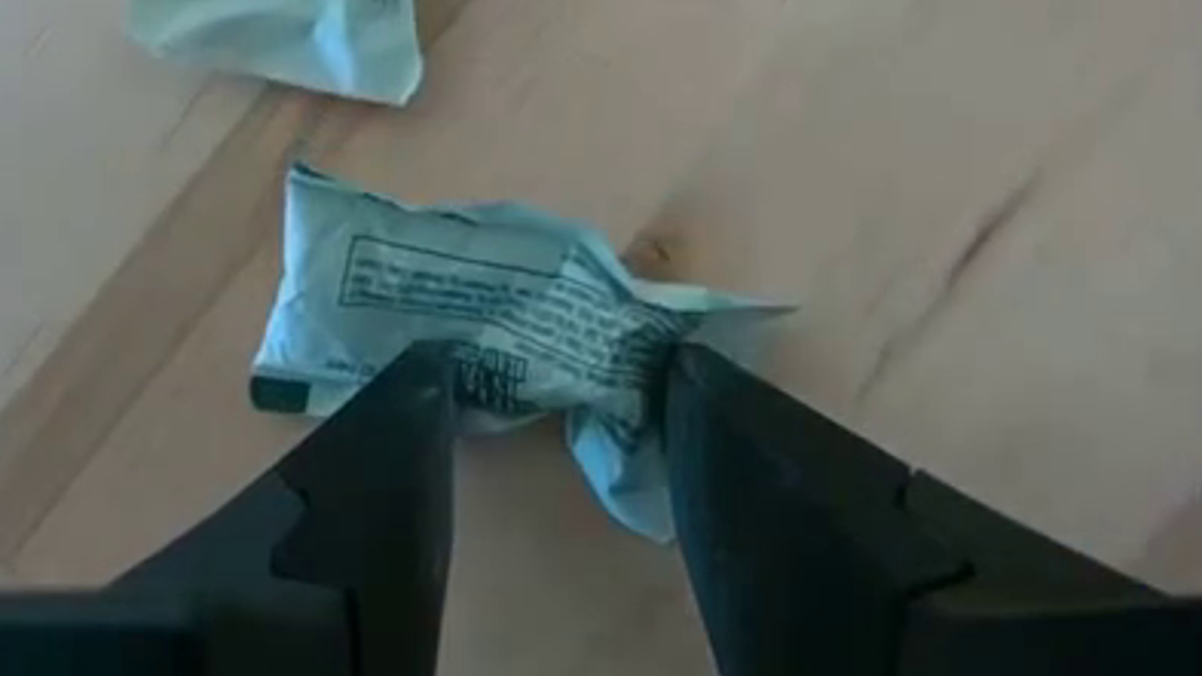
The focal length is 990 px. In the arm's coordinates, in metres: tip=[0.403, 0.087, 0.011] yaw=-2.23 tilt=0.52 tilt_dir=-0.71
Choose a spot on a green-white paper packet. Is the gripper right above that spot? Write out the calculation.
Green-white paper packet: at (500, 279)
Going straight down, the gripper lands at: (562, 386)
Gap right in the image ≈ -0.007 m
Gap up in the image ≈ 0.011 m
Image right, in the arm's axes = (cos(yaw), sin(yaw)) = (cos(-2.23), sin(-2.23)) = (-0.612, -0.790)
Image up, in the arm's axes = (-sin(yaw), cos(yaw)) = (0.790, -0.612)
Move = gap right × image right + gap up × image up = -0.007 × (-0.612, -0.790) + 0.011 × (0.790, -0.612) = (0.013, -0.001) m
Goal = tip + move = (0.403, 0.087) + (0.013, -0.001) = (0.416, 0.086) m
Length of the move = √(0.013² + (-0.001)²) = 0.013 m
Lined up (within 0.02 m)? 0.013 < 0.02, so yes
